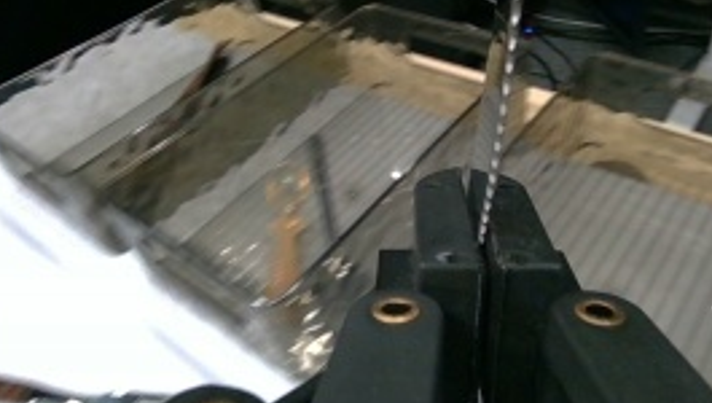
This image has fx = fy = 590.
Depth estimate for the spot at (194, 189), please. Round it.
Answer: Approximately 41 cm.
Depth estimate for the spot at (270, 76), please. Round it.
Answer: Approximately 42 cm.
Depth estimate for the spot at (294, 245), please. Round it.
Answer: Approximately 40 cm.
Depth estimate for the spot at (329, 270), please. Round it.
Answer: Approximately 29 cm.
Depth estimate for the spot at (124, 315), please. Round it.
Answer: Approximately 38 cm.
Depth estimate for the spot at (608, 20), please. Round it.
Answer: Approximately 163 cm.
